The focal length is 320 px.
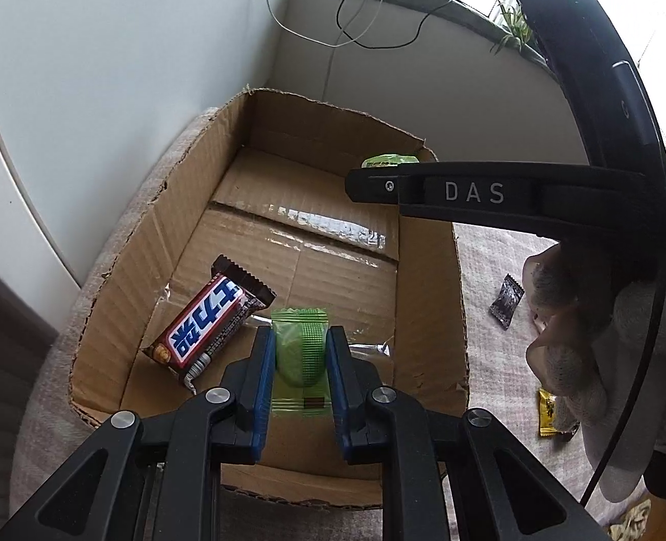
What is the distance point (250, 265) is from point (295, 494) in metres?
0.145

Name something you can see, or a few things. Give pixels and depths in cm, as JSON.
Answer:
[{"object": "chocolate bar", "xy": [210, 324], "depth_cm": 15.0}, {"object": "green packet", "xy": [299, 350], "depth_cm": 11.6}, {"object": "dark small packet", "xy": [507, 301], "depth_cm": 26.1}, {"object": "cardboard box", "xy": [184, 242], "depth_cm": 19.0}]

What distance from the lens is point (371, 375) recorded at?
9.4 centimetres

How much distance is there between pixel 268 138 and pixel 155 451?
10.00 inches

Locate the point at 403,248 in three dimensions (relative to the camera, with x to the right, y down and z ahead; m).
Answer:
(0.056, -0.017, 0.246)

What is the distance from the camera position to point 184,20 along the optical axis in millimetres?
175

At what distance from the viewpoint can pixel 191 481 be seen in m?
0.049

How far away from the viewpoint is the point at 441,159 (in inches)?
27.79

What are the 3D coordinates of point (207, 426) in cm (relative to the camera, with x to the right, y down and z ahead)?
(-3.0, 3.9, 6.5)

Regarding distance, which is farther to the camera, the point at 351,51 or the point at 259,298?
the point at 351,51

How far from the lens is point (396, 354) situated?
20.0cm

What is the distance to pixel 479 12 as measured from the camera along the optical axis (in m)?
0.423

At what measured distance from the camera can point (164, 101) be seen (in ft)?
0.697

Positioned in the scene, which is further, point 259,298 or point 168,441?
point 259,298

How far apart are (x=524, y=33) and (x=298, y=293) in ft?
2.142

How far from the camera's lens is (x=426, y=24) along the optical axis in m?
0.456

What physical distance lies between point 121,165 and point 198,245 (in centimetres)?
9.0

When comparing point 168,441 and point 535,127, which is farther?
point 535,127
